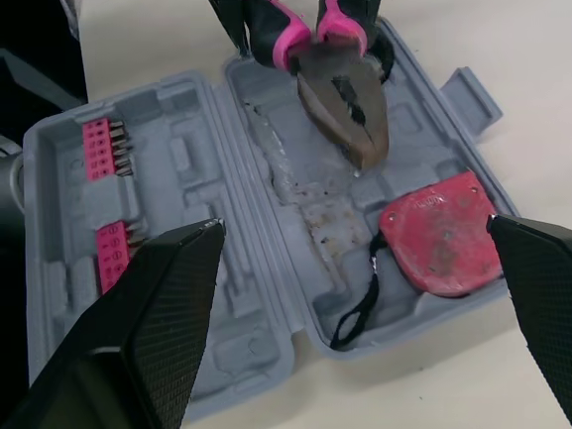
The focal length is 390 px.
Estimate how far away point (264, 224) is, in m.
0.211
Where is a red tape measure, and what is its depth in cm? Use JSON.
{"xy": [440, 235], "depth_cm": 19.7}
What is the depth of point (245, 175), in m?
0.226
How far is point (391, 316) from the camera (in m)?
0.192
